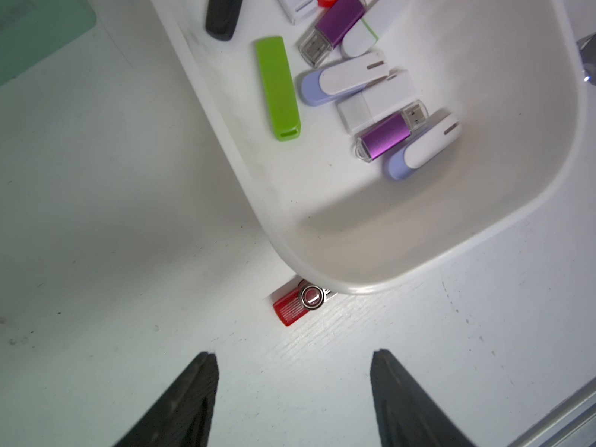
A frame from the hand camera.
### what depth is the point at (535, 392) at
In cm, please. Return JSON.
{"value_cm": 20.7}

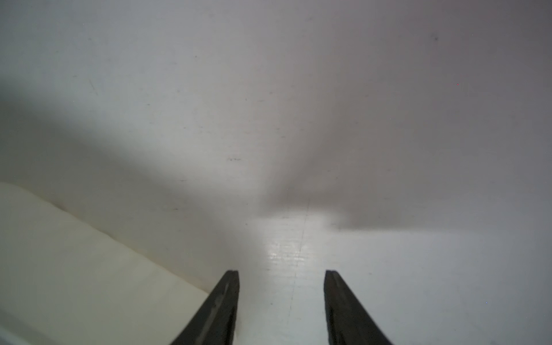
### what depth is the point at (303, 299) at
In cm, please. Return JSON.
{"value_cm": 12.9}

